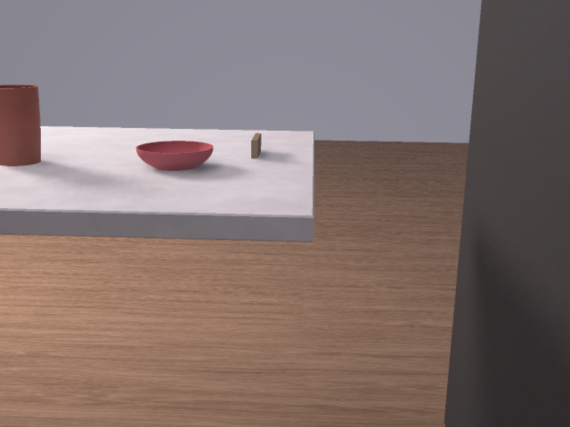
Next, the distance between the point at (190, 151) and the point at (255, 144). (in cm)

10.0

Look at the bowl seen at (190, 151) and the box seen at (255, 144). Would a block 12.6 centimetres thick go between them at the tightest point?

no

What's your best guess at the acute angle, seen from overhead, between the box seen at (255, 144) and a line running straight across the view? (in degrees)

88

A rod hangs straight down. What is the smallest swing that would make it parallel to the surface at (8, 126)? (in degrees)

3

